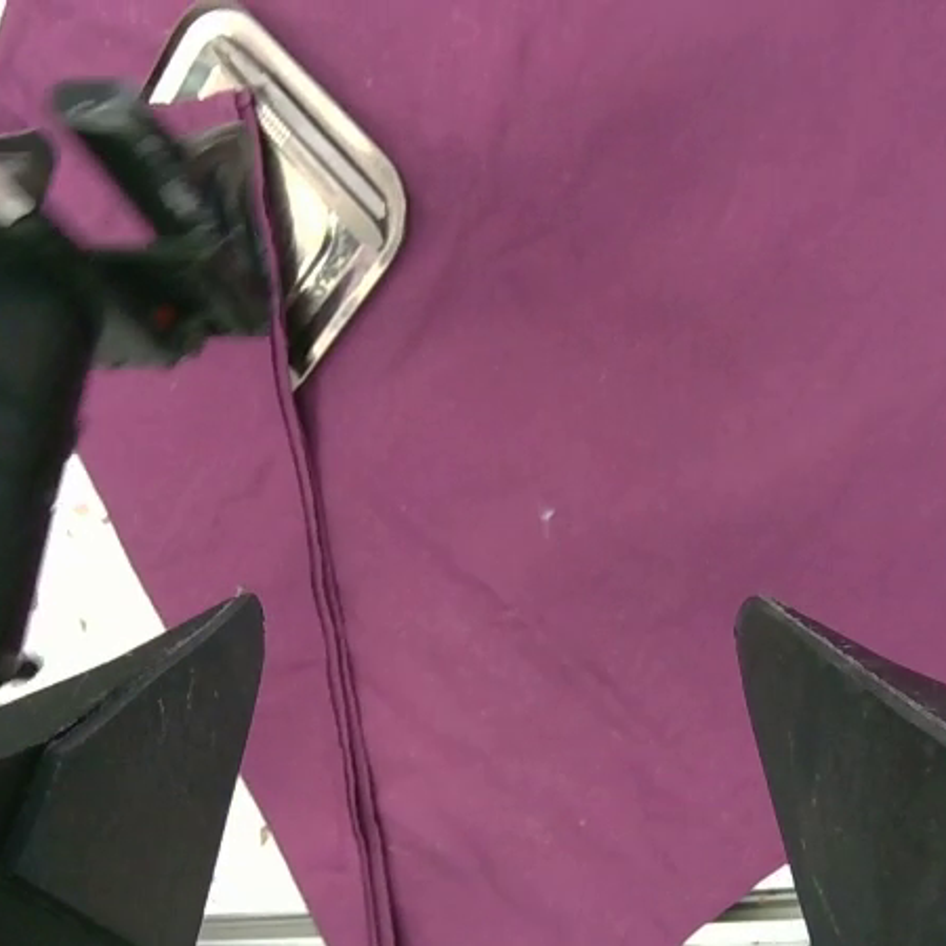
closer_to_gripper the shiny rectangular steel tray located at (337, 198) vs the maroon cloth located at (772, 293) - the maroon cloth
